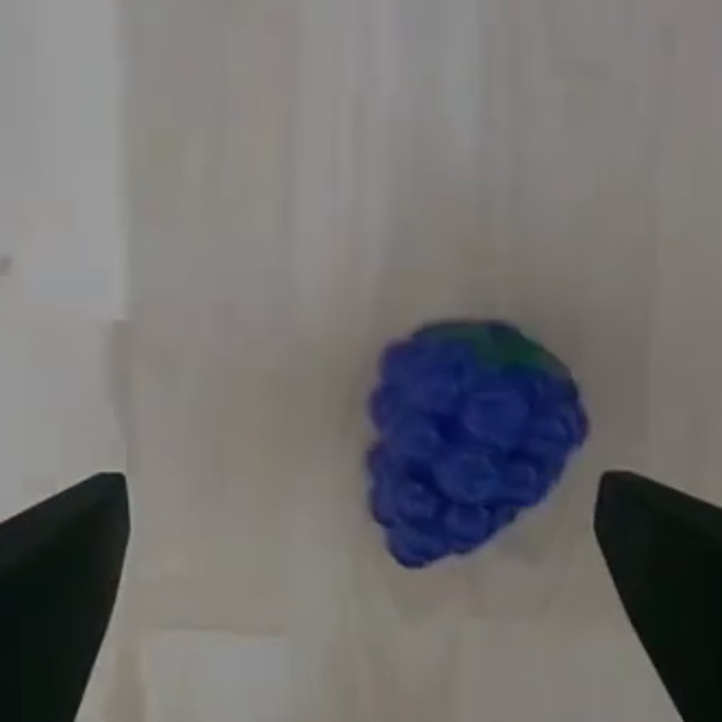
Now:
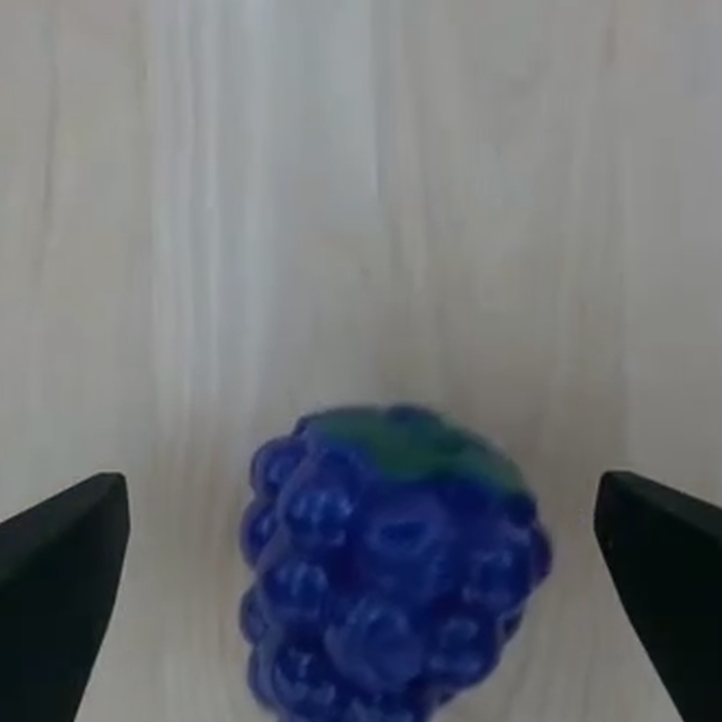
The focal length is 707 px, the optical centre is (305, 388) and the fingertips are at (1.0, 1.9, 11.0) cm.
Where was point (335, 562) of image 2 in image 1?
[442, 426]
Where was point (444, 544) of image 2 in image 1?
[514, 416]
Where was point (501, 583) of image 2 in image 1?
[553, 443]
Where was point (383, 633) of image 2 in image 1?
[474, 468]
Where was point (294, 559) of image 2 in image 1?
[411, 425]
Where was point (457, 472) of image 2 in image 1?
[525, 365]
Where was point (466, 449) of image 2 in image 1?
[532, 351]
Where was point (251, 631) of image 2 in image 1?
[374, 471]
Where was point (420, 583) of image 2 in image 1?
[499, 440]
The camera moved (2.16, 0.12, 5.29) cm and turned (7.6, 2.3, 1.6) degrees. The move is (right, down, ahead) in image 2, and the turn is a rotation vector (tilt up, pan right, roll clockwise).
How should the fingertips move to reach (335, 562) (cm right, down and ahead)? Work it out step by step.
Same point in image 1: (442, 426)
Lens distortion: small
Without the rotation = (442, 426) rotated by (-7.6, -2.3, -1.6) degrees = (417, 517)
Disparity in x = 417 - 335 = 82 px
Pixels from centre = 417 - 305 = 112 px
Depth = (focal length × move right - pixels from centre × move ahead) / disparity = (707 × 2.16 - 112 × 5.29) / 82 = (1527.12 - 592.48) / 82 = 934.64 / 82 = 11.4 cm
Right of the camera = (x - centre x) × depth / focal length = (335 - 305) × 11.4 / 707 = 0.5 cm
Down from the camera = (y - centre y) × depth / focal length = (562 - 388) × 11.4 / 707 = 2.8 cm
Offset = (right, down, depth) - fingertips = (0.5, 2.8, 11.4) - (1.0, 1.9, 11.0) = (-0.5, 0.9, 0.4) cm
If I closed now, would that point be between the fingertips? maybe
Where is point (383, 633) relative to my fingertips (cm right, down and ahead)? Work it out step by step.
Same point in image 1: (474, 468)
Lens distortion: small
Without the rotation = (474, 468) rotated by (-7.6, -2.3, -1.6) degrees = (451, 559)
Disparity in y = 559 - 633 = -74 px
Pixels from centre = 559 - 388 = 171 px
Depth = (focal length × move down - pixels from centre × move ahead) / disparity = (707 × 0.12 - 171 × 5.29) / (-74) = (84.84 - 904.59) / (-74) = -819.75 / (-74) = 11.1 cm
Right of the camera = (x - centre x) × depth / focal length = (383 - 305) × 11.1 / 707 = 1.2 cm
Down from the camera = (y - centre y) × depth / focal length = (633 - 388) × 11.1 / 707 = 3.8 cm
Offset = (right, down, depth) - fingertips = (1.2, 3.8, 11.1) - (1.0, 1.9, 11.0) = (0.2, 1.9, 0.1) cm
If I closed now, would that point be between the fingertips? no
